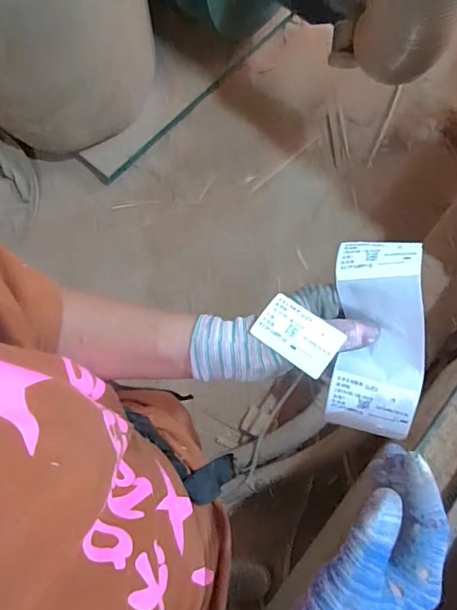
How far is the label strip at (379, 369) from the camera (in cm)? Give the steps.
Edges: (386, 241), (373, 434)
Physical size ≈ 14.3 cm
Size in pixels = √((386 - 373)² + (434 - 241)²) = 193 px
Focal length ≈ 500 px
Depth = focal length × physical size / size in pixels = 500 × 14.3 / 193 = 37.0 cm
